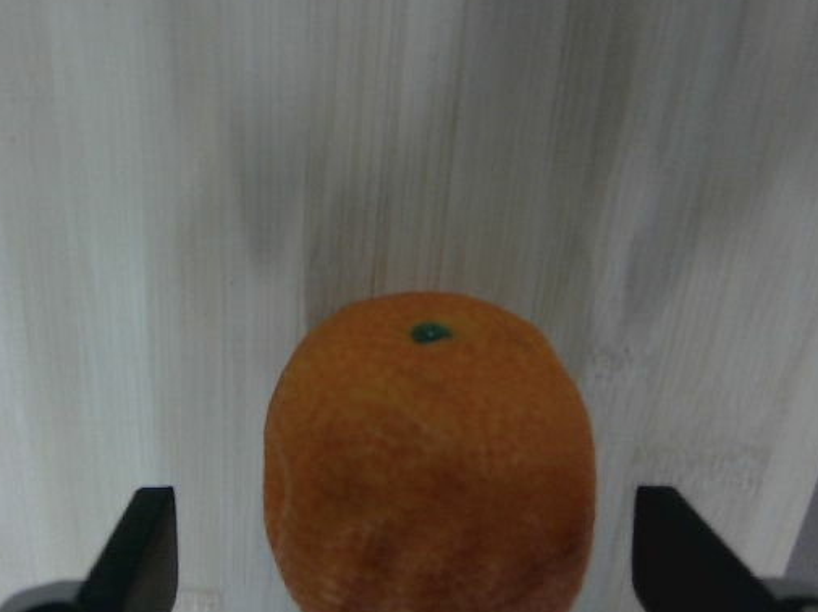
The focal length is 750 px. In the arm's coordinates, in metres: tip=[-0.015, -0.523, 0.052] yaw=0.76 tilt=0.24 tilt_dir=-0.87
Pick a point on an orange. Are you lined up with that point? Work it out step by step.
Orange: at (429, 462)
Where the gripper would land: (398, 507)
Error right in the image ~ 0.004 m
Error up in the image ~ 0.026 m
Image right, in the arm's axes = (cos(yaw), sin(yaw)) = (cos(0.76), sin(0.76)) = (0.725, 0.689)
Image up, in the arm's axes = (-sin(yaw), cos(yaw)) = (-0.689, 0.725)
Move = error right * image right + error up * image up = 0.004 * (0.725, 0.689) + 0.026 * (-0.689, 0.725) = (-0.015, 0.022) m
New position = tip + move = (-0.015, -0.523) + (-0.015, 0.022) = (-0.030, -0.501) m
Length of the move = sqrt((-0.015)**2 + 0.022**2) = 0.027 m
Lined up (within 0.02 m)? 0.027 >= 0.02, so no
